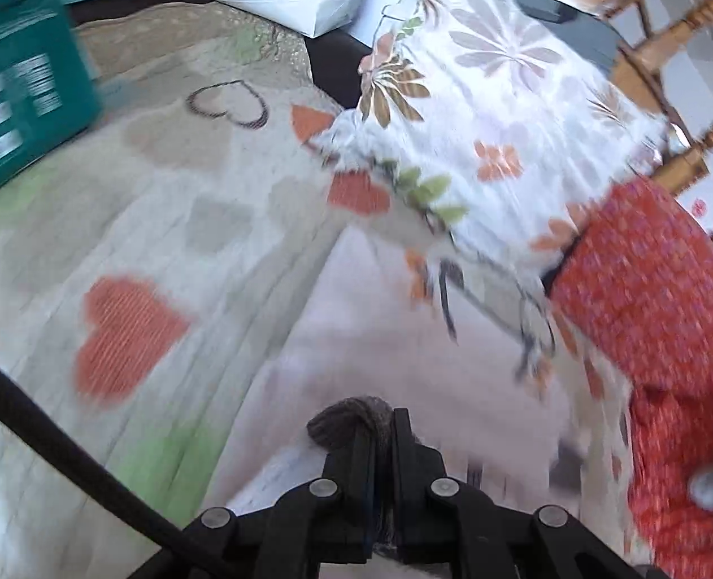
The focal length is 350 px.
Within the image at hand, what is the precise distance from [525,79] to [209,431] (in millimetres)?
549

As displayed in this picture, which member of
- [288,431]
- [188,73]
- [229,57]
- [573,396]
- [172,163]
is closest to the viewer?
[288,431]

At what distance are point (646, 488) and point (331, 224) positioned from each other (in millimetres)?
825

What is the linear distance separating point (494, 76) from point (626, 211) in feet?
1.12

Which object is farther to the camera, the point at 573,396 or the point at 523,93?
the point at 573,396

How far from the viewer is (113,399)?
6.74 inches

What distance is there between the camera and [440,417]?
1.045 ft

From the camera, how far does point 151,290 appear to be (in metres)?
0.23

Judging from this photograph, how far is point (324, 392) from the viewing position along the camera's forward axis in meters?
0.27

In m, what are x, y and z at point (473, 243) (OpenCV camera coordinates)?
(0.172, -0.071, 0.496)

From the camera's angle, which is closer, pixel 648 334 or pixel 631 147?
pixel 631 147

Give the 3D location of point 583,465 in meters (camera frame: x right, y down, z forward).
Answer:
(0.363, 0.276, 0.415)

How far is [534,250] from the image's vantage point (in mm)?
495

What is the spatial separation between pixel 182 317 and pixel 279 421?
104 millimetres

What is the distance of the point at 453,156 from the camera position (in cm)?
44.0

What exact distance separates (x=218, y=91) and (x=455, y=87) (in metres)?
0.32

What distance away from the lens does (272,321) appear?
0.908ft

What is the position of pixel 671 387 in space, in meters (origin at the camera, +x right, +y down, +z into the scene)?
(0.816, 0.231, 0.597)

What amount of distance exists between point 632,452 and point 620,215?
526mm

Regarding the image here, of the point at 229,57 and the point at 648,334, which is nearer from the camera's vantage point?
the point at 229,57

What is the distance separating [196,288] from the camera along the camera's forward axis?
0.25m

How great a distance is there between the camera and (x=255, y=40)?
17.95 inches

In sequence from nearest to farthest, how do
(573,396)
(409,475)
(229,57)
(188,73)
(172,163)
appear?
1. (409,475)
2. (172,163)
3. (188,73)
4. (229,57)
5. (573,396)
